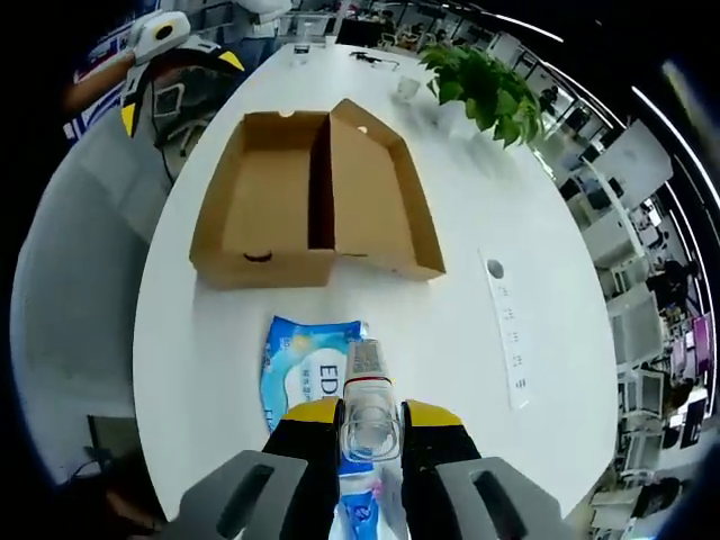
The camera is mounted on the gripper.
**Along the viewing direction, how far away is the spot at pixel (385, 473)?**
About 8.0 inches.

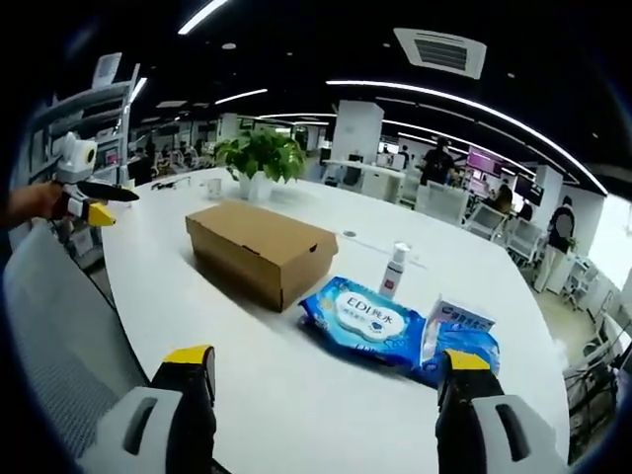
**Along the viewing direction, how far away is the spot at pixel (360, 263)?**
About 19.2 inches.

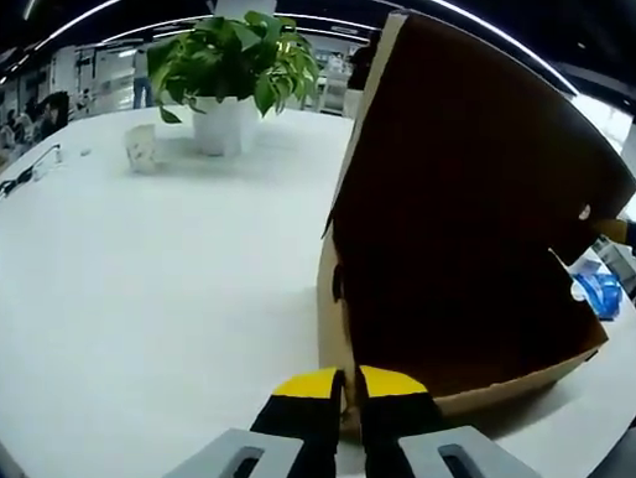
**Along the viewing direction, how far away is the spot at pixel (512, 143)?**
About 6.1 inches.

